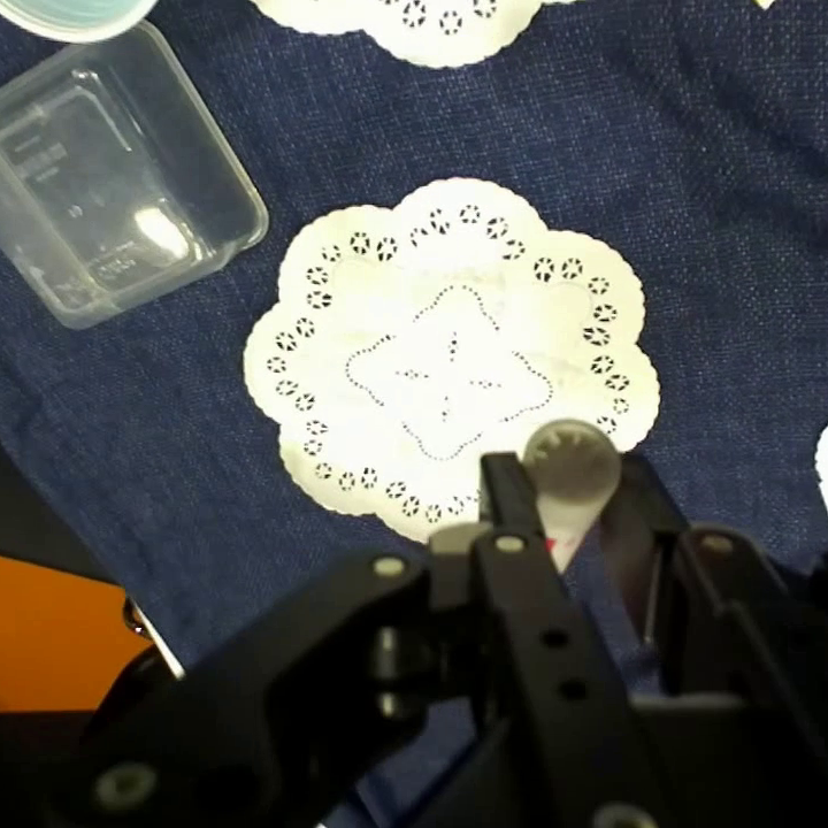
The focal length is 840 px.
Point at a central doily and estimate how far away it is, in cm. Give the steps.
Pixel: (436, 345)
Opposite edges: (275, 421), (629, 265)
Span in pixels = √((629 − 275)² + (421 − 265)²) = 387 px
True span ≈ 24.0 cm
Depth = focal length × true span ÷ span in pixels = 840 × 24.0 ÷ 387 = 52.1 cm
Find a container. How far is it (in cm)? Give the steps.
Pixel: (104, 177)
Opposite edges: (30, 69), (166, 293)
Span in pixels = √((166 − 30)² + (293 − 69)²) = 262 px
True span ≈ 13.1 cm
Depth = focal length × true span ÷ span in pixels = 840 × 13.1 ÷ 262 = 42.0 cm
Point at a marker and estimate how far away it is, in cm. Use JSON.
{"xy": [573, 462], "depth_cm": 16.1}
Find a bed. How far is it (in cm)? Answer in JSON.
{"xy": [791, 266], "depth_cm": 43.7}
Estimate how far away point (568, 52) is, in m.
0.401
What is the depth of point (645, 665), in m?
0.622
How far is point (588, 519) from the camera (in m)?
0.163
